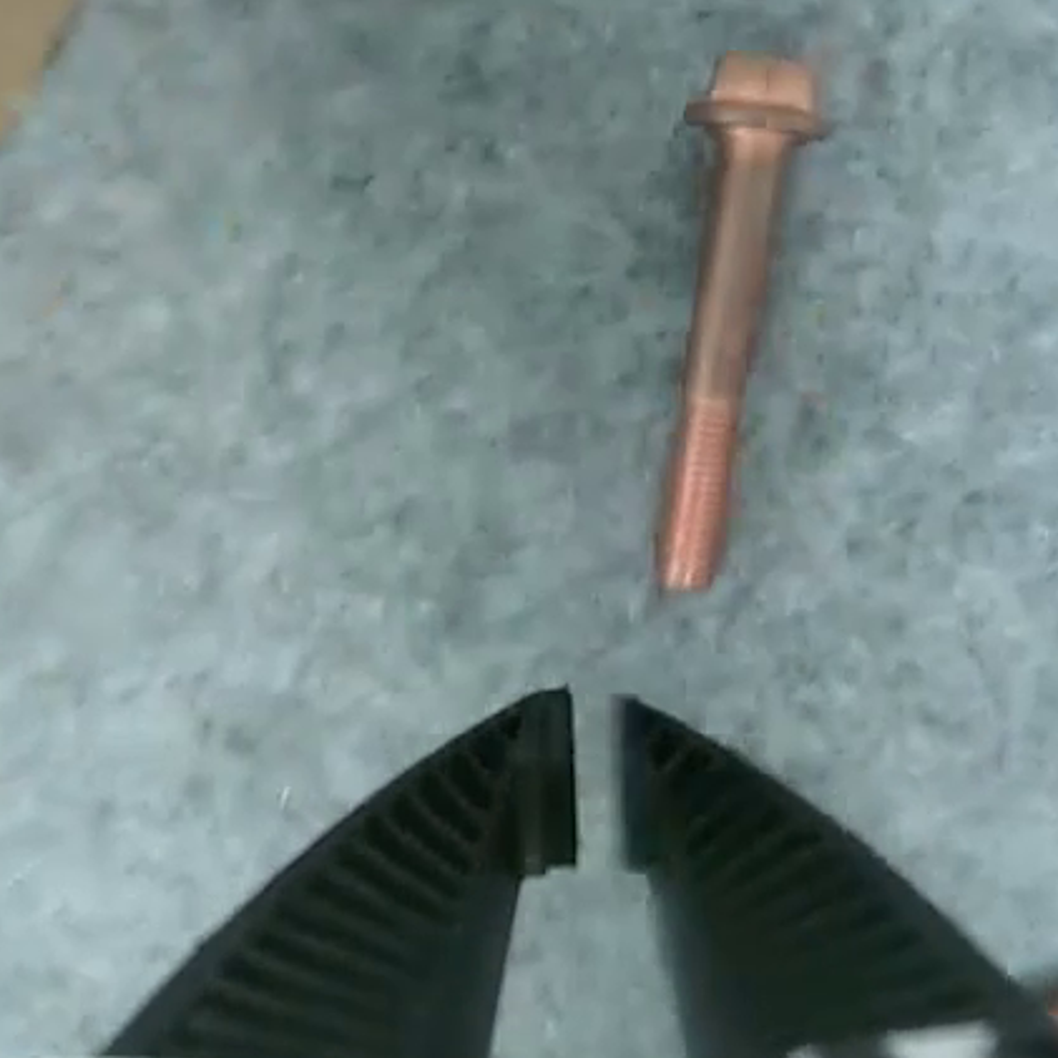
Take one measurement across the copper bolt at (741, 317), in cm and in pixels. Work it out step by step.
Real size: about 6.7 cm
Edges: (727, 529), (760, 53)
Size in pixels = sqrt((760 - 727)^2 + (529 - 53)^2) = 477 px
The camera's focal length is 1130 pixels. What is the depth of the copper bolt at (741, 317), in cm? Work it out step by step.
Distance = focal length * real size / size in pixels = 1130 * 6.7 / 477 = 15.9 cm
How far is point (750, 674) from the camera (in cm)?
18.2
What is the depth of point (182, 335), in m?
0.176
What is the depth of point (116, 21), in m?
0.169
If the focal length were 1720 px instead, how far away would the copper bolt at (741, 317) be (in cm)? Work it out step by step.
Distance = focal length * real size / size in pixels = 1720 * 6.7 / 477 = 24.2 cm
